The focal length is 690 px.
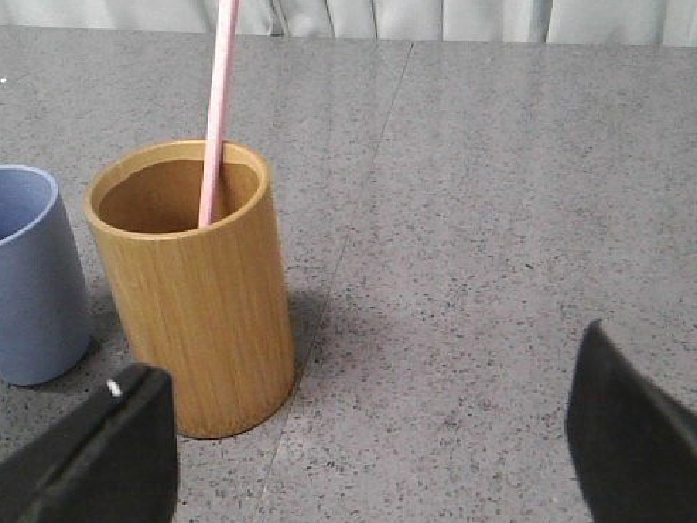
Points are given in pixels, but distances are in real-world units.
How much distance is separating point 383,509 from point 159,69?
538 millimetres

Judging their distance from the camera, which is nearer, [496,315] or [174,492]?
[174,492]

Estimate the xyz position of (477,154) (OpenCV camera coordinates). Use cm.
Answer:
(10.4, -8.6, 55.8)

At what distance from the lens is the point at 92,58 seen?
74.4 centimetres

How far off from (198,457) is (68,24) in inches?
25.71

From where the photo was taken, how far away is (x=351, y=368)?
39.5cm

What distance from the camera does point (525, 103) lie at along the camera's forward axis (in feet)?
2.03

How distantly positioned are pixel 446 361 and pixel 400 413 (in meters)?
0.04

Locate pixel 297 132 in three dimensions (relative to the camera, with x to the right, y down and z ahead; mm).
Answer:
(-44, -113, 602)

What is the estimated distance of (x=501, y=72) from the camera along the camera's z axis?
0.67m

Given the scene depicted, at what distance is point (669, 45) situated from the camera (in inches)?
27.22

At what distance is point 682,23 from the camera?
2.245 ft

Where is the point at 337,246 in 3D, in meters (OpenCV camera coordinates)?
(-0.008, -0.010, 0.478)

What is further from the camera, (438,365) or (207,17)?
(207,17)

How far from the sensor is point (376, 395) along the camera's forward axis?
1.244 ft

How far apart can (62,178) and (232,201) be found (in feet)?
0.90

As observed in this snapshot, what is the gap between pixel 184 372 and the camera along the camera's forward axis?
13.04 inches

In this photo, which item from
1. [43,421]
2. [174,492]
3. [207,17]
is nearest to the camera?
[174,492]

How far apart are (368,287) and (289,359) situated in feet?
0.30

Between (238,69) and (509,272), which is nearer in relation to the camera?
(509,272)

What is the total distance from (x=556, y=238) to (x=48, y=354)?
1.056ft

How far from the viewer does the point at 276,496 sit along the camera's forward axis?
337mm

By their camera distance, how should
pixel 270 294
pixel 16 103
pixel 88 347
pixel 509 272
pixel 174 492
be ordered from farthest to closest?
pixel 16 103 > pixel 509 272 > pixel 88 347 > pixel 270 294 > pixel 174 492
